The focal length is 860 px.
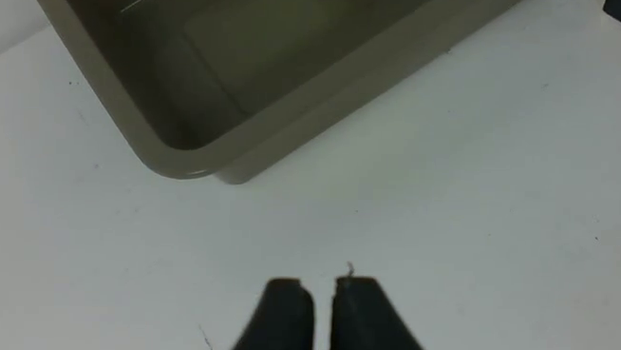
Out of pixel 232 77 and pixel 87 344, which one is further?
pixel 232 77

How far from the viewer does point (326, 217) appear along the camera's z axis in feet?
1.611

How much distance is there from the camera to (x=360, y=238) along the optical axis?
0.482 metres

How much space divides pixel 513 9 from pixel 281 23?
5.83 inches

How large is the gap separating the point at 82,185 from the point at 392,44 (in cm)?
21.6

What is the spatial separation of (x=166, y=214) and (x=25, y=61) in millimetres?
161

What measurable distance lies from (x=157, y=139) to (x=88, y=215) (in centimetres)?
11.4

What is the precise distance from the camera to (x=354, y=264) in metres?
0.476

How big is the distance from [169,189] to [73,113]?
3.54 inches

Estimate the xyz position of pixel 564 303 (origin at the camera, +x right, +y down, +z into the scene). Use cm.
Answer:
(13.2, 6.6, 45.1)

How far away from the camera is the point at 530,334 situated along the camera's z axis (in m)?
0.447

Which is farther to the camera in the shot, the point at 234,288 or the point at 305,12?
the point at 305,12

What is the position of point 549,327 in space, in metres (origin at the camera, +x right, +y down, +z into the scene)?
(0.122, 0.078, 0.448)

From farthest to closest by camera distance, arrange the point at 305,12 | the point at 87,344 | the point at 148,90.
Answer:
1. the point at 305,12
2. the point at 148,90
3. the point at 87,344

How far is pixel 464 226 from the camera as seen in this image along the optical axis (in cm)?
47.8

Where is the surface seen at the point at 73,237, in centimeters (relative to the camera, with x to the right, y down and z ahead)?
(-13.9, 3.6, 50.7)

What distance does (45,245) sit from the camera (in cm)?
50.7

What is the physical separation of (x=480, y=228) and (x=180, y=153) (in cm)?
17.3

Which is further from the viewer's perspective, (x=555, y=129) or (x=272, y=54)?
(x=272, y=54)

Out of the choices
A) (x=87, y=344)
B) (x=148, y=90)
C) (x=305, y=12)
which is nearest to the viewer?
(x=87, y=344)

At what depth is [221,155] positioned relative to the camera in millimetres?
412

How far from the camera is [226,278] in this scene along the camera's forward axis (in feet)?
1.582

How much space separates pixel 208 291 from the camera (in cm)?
48.0
